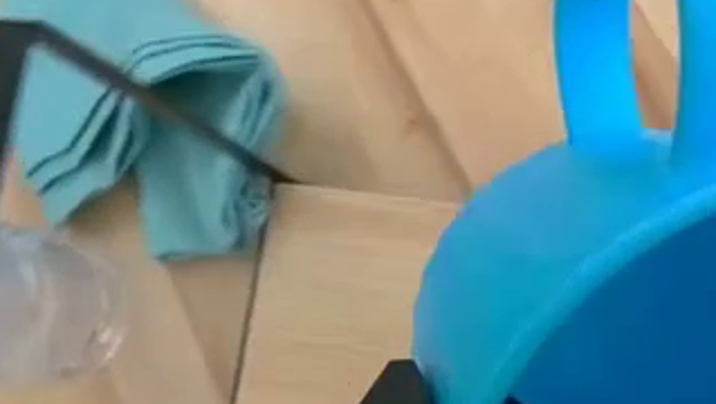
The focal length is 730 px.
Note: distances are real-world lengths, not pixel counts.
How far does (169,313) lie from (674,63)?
239 millimetres

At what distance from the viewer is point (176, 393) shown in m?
0.323

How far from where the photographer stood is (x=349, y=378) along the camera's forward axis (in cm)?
25.6

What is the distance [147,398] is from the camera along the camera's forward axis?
0.326 m

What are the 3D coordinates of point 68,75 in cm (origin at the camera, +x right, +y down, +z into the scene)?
(-13.0, -5.6, 33.6)

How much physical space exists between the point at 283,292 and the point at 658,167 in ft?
0.642

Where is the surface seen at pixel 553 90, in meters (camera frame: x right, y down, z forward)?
(0.080, -0.045, 0.300)

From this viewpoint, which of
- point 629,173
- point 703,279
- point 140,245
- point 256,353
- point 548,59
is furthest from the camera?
point 140,245

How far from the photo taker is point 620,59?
0.380ft

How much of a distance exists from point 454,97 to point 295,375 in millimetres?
134

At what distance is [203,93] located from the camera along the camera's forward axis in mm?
288

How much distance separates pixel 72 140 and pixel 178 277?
7.6 cm

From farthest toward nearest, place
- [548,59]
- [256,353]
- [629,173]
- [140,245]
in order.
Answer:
[140,245] > [548,59] > [256,353] > [629,173]

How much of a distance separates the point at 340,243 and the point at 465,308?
17.5 centimetres

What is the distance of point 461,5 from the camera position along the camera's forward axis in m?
0.319

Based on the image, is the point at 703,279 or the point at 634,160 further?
the point at 703,279

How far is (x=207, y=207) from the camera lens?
11.89 inches

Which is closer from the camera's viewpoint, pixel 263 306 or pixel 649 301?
pixel 649 301

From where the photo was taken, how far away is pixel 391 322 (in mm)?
256

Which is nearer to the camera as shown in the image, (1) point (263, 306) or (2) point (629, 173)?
(2) point (629, 173)

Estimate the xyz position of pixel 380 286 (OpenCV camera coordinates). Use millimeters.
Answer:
(8, 30, 259)

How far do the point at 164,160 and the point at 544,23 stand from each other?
0.557ft

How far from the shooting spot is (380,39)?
0.327 meters
